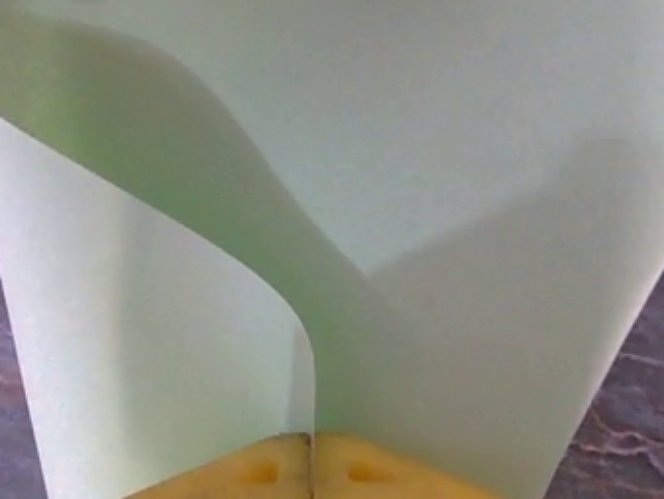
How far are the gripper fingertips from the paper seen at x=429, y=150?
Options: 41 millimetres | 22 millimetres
41 millimetres
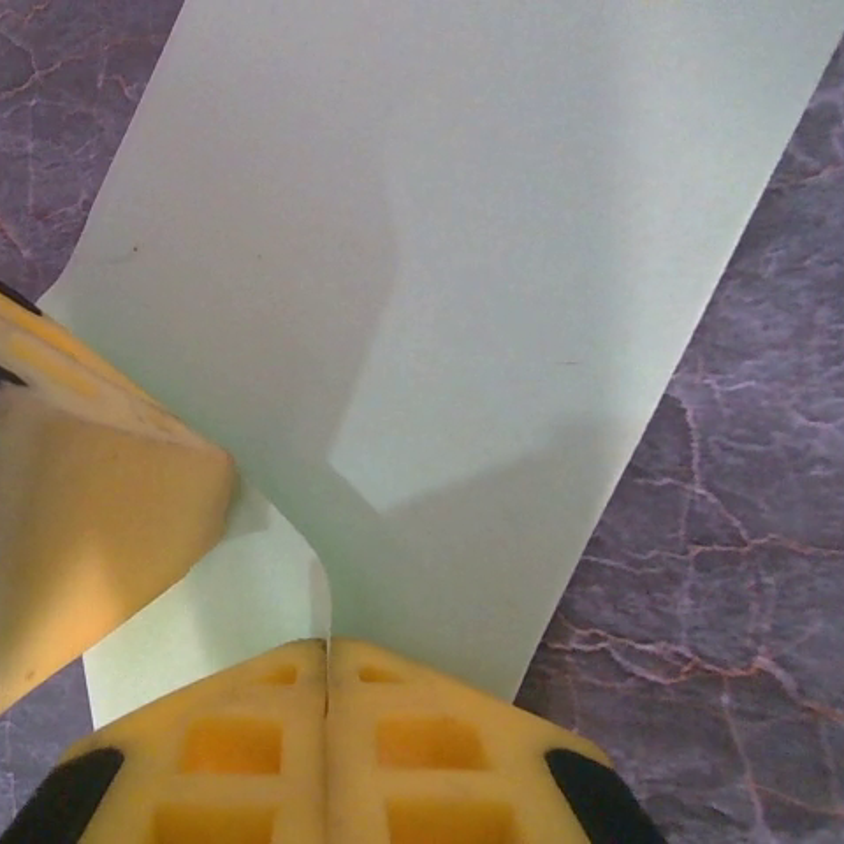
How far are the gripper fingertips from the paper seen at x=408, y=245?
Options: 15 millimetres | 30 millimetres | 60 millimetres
60 millimetres
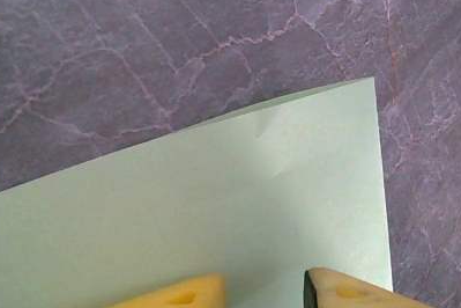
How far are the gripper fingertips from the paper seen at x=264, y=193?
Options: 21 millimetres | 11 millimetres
21 millimetres
